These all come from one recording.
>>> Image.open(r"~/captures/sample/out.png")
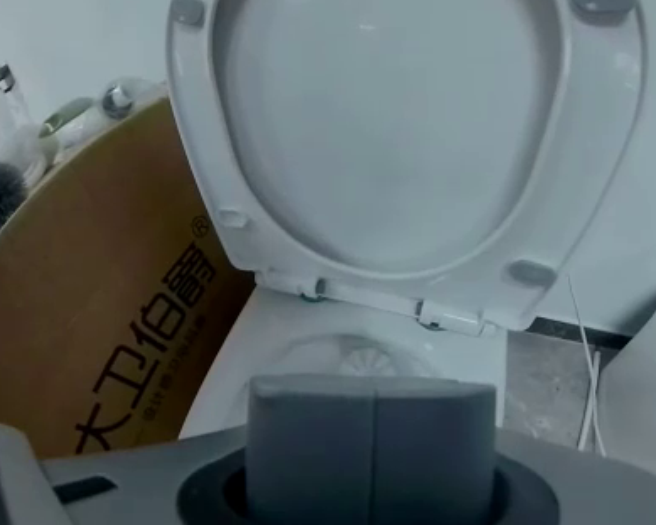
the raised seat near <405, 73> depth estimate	141 mm.
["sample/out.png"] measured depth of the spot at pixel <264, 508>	49 mm.
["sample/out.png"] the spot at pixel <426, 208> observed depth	197 mm.
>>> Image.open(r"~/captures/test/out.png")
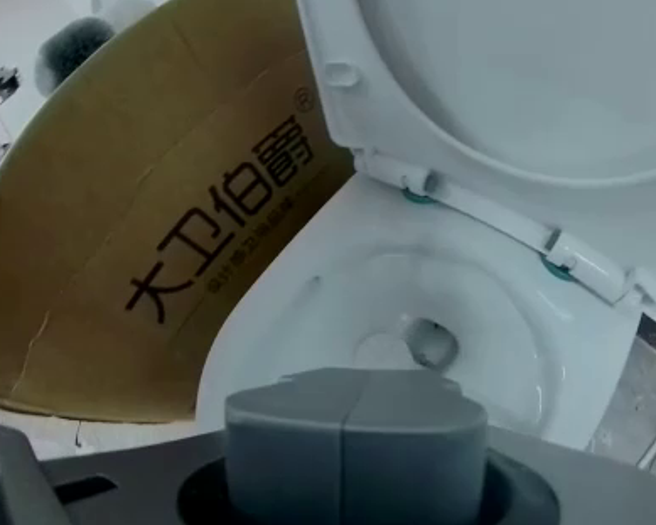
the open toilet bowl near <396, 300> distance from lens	358 mm.
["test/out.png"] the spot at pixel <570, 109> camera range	98 mm.
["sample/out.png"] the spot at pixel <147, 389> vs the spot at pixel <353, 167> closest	The spot at pixel <353, 167>.
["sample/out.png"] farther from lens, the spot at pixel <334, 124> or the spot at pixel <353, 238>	The spot at pixel <353, 238>.
